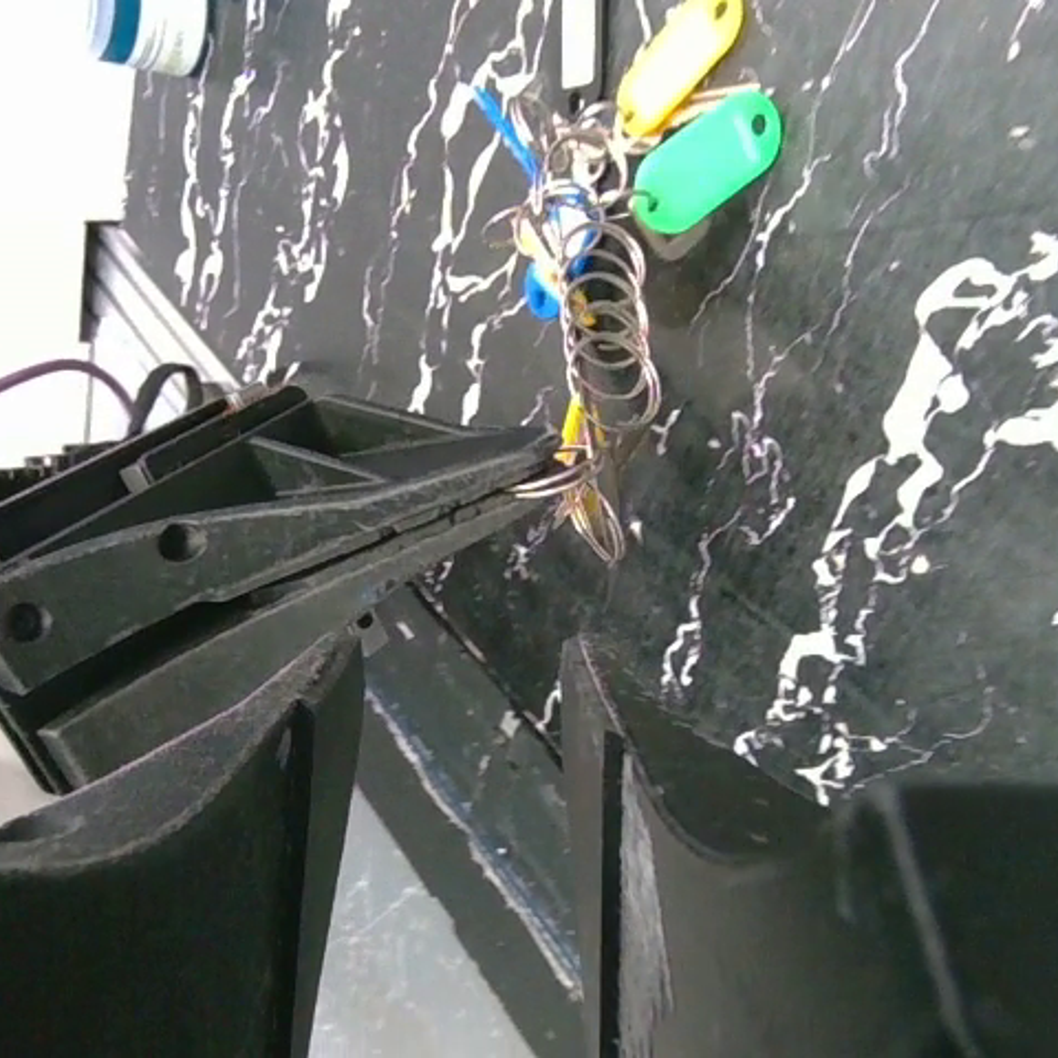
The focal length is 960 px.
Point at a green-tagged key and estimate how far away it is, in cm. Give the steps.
Position in the image: (715, 155)
Edge pixels: (638, 213), (776, 111)
Size in pixels = √((776 - 638)² + (213 - 111)²) = 172 px
True size ≈ 5.0 cm
Distance = focal length × true size / size in pixels = 960 × 5.0 / 172 = 27.9 cm
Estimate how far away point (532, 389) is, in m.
0.350
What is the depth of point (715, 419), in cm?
28.7
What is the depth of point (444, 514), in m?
0.199
